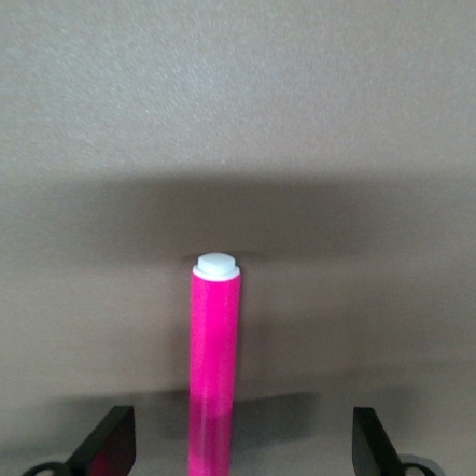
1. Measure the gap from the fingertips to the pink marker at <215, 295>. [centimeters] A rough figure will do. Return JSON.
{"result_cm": 6}
